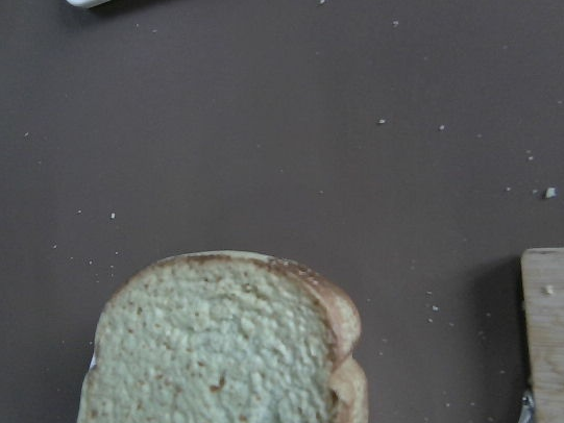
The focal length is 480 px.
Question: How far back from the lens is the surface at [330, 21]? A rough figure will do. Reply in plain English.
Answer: From where the picture was taken, the surface at [330, 21] is about 29 cm away.

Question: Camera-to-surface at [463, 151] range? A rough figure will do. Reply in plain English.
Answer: The surface at [463, 151] is at a depth of 24 cm.

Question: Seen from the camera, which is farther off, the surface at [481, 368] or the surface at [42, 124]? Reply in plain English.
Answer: Of the surface at [481, 368] and the surface at [42, 124], the more distant from the viewpoint is the surface at [42, 124].

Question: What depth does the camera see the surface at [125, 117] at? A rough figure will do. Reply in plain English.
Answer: From the lens, the surface at [125, 117] is about 37 cm away.

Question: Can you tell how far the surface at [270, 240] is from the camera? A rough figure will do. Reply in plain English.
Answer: The surface at [270, 240] has a depth from the camera of 30 cm.

